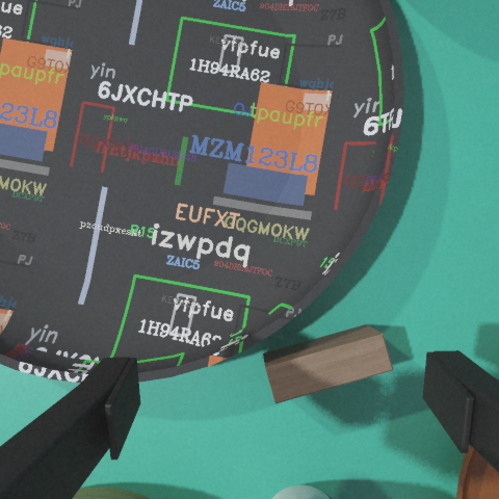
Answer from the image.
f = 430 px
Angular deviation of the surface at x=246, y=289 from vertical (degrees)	68 deg
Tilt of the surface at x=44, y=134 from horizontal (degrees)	0 deg
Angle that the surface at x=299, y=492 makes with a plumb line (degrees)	12 deg
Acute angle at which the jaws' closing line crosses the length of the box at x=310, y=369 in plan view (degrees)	15 deg
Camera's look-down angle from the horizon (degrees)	88 deg
